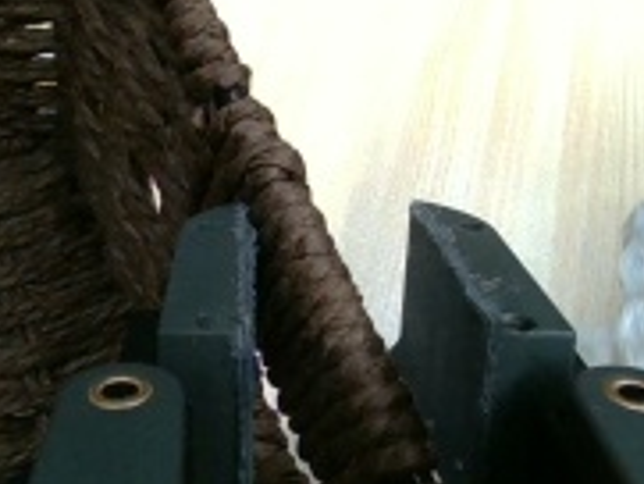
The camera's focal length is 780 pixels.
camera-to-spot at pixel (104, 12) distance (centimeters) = 15.1
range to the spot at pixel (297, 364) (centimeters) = 9.6
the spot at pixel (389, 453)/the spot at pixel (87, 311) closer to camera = spot at pixel (389, 453)
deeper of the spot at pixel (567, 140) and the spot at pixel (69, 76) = spot at pixel (567, 140)
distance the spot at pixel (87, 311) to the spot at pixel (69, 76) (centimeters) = 6.2
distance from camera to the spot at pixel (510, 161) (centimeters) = 27.7
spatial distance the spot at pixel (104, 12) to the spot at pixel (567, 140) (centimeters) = 19.3
